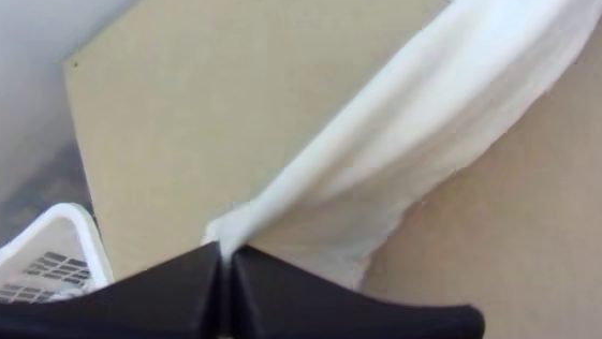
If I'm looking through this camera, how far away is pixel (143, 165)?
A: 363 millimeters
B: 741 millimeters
A

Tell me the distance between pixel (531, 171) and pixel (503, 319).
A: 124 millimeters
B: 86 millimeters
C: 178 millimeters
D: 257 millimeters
A

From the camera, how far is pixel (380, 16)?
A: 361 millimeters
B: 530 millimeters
A

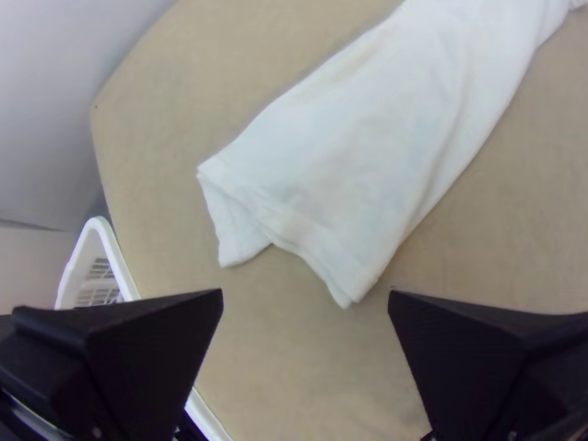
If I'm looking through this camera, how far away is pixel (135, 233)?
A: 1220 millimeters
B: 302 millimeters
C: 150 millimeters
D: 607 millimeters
B

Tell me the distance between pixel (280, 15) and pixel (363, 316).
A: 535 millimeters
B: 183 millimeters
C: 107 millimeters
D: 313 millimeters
D

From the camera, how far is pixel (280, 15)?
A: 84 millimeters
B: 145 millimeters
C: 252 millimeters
C

